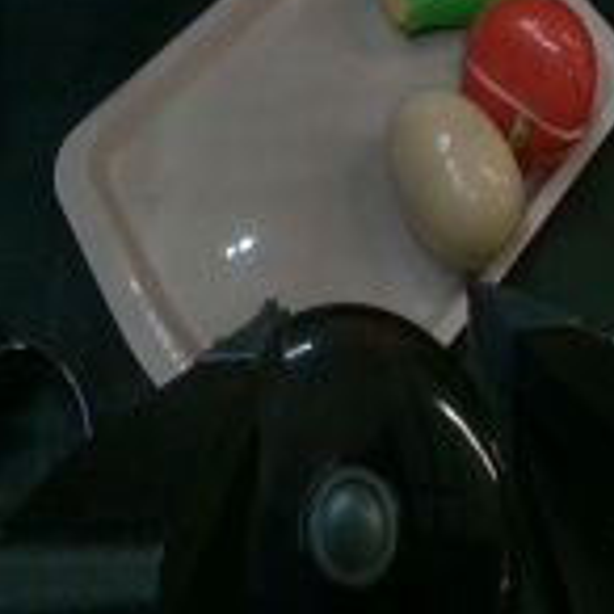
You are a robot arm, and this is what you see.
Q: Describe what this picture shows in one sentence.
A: A dark gripper and a glossy black rounded object are in front of a pale pinkish tray holding an egg-shaped item, a round red item and part of a green item.
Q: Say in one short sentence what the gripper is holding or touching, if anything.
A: A glossy black rounded object with a grey round knob or button is between the gripper's fingers, but it isn't clear whether they are touching it.
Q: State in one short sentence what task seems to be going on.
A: The gripper seems to be handling objects near a tray of toy-like food, though the exact task isn't clear.
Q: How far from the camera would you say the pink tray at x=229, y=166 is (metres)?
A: 0.311 meters
